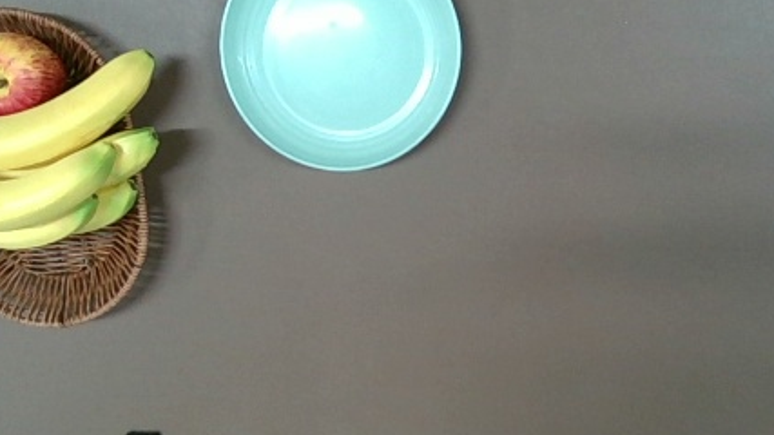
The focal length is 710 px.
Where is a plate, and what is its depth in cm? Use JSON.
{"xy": [339, 26], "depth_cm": 58.8}
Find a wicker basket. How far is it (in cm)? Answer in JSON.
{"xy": [73, 280], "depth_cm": 64.5}
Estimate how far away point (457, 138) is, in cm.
61.0
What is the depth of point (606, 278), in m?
0.63
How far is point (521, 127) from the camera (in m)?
0.61
